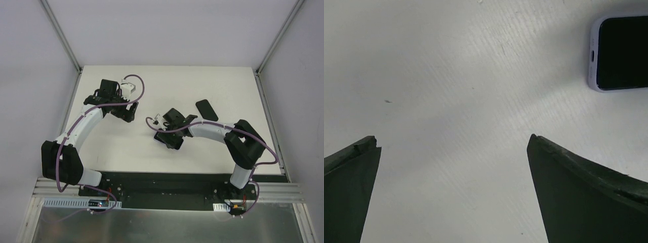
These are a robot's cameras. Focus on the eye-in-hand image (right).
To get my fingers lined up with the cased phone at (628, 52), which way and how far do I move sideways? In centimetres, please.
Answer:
16.9 centimetres to the right
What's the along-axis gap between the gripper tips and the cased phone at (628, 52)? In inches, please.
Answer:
4.9 inches
